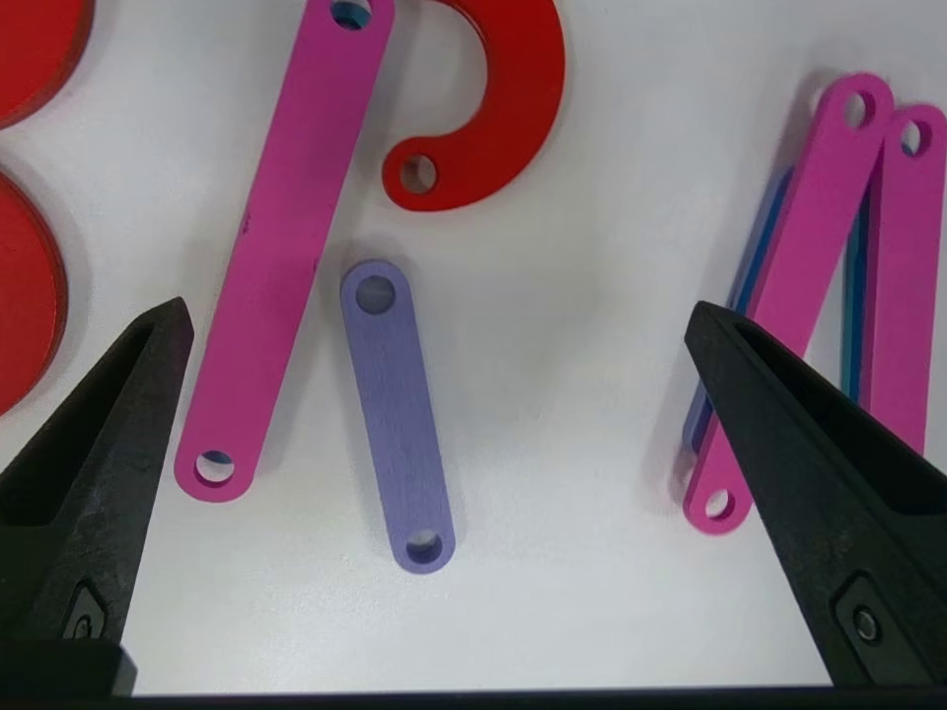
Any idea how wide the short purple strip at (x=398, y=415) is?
1.8 centimetres
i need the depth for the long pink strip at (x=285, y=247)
15.3 centimetres
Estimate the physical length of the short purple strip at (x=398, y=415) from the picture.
8.7 centimetres
